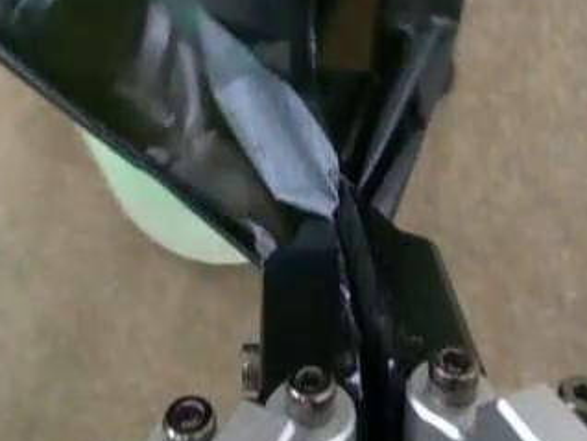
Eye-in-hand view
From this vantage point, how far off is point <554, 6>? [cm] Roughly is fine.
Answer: 52cm
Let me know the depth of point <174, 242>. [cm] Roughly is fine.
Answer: 43cm
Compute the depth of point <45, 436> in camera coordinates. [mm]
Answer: 395mm
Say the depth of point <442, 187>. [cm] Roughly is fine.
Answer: 46cm
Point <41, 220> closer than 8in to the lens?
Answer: no
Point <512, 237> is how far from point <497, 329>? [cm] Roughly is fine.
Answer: 6cm
